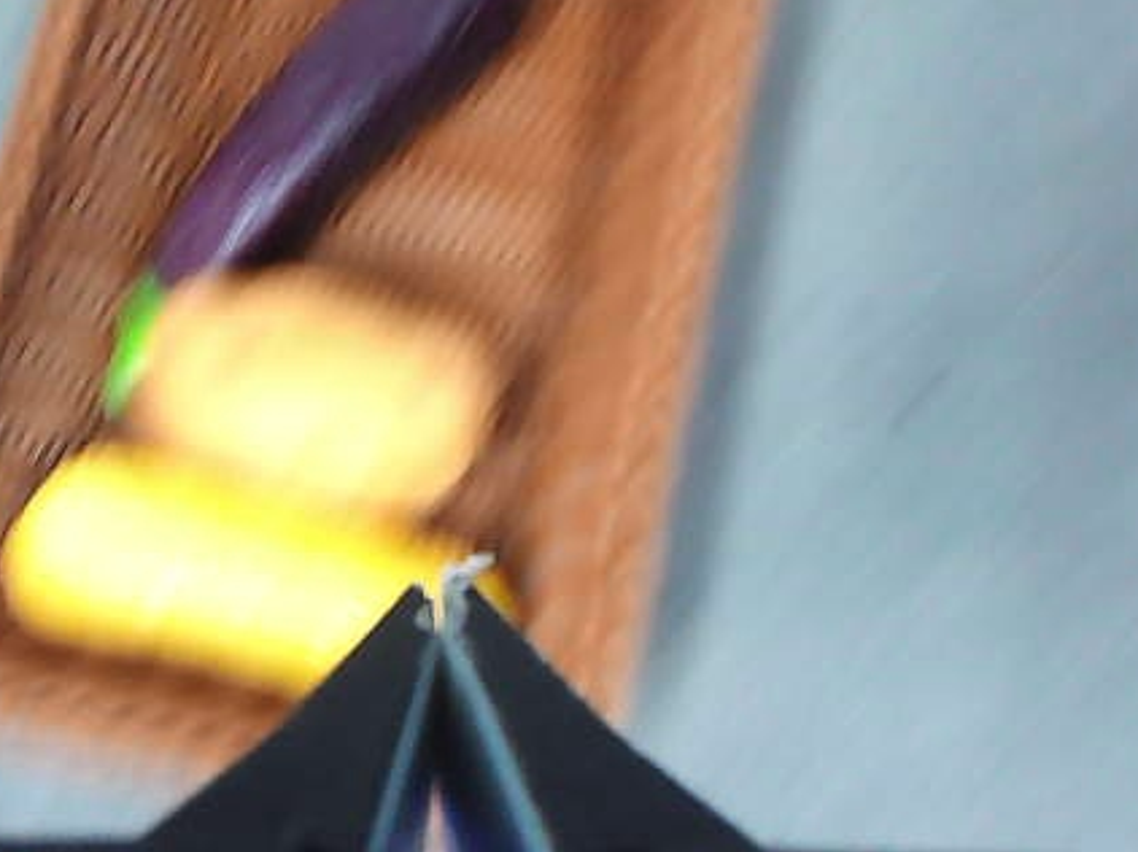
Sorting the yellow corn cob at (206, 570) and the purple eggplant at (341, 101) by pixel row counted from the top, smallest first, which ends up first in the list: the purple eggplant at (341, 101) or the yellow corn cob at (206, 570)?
The purple eggplant
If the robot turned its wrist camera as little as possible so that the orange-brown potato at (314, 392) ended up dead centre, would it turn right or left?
Left
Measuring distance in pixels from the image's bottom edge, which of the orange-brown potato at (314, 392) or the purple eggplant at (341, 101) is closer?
The orange-brown potato
